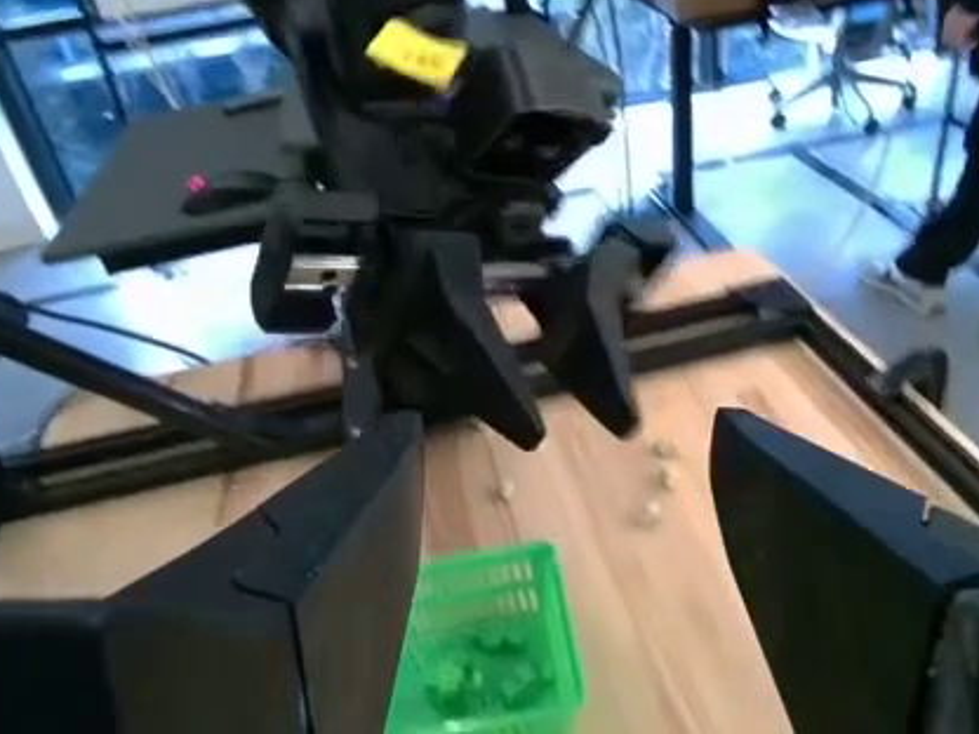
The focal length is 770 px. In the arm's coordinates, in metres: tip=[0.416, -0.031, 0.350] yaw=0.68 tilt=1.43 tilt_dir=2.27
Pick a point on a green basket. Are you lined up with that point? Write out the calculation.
Green basket: pixel (528, 589)
Going straight down, the gripper lands: below the picture
Error right in the picture ≈ -0.040 m
Error up in the picture ≈ 0.254 m
Picture right, in the arm's axes = (cos(yaw), sin(yaw)) = (cos(0.68), sin(0.68)) = (0.778, 0.629)
Picture up, in the arm's axes = (-sin(yaw), cos(yaw)) = (-0.629, 0.778)
Move = error right × picture right + error up × picture up = -0.040 × (0.778, 0.629) + 0.254 × (-0.629, 0.778) = (-0.191, 0.172) m
Target = tip + move = (0.416, -0.031) + (-0.191, 0.172) = (0.225, 0.141) m
Length of the move = √((-0.191)² + 0.172²) = 0.257 m
Lined up (within 0.02 m)? 0.257 ≥ 0.02, so no
